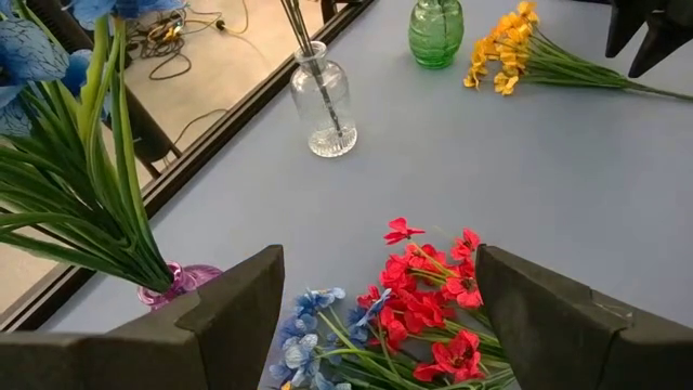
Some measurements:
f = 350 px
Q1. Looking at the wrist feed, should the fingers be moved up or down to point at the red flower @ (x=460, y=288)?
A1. Down.

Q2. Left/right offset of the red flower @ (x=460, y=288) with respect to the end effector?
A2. Right: 7.6 cm.

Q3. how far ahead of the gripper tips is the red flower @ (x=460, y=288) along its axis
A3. 13.5 cm.

